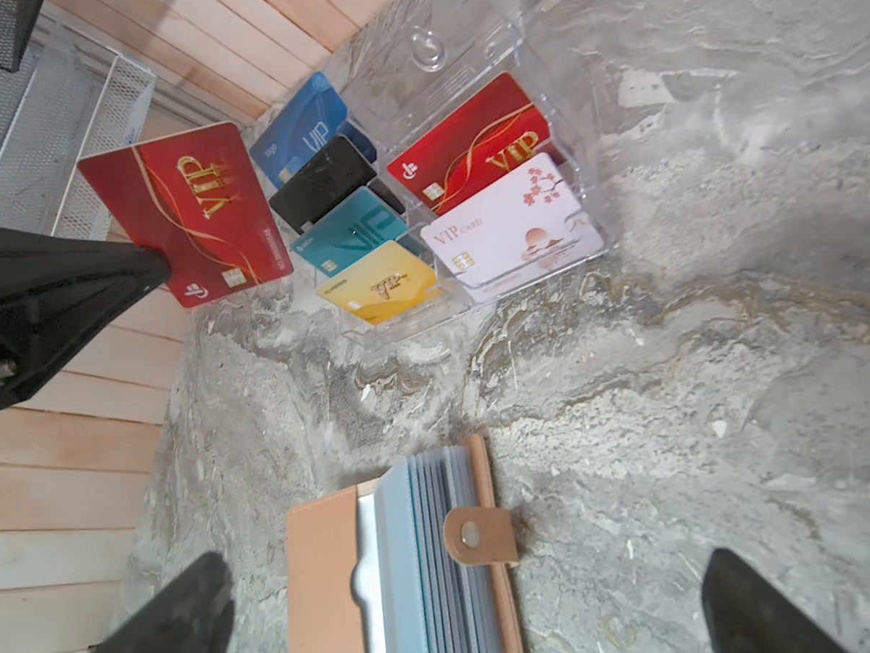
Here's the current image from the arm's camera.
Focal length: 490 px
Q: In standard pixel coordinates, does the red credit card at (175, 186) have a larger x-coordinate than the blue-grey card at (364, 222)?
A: No.
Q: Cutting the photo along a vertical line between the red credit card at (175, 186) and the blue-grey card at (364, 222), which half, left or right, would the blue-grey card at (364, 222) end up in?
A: Right.
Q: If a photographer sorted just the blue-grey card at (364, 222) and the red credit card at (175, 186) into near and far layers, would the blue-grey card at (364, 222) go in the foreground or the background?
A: The background.
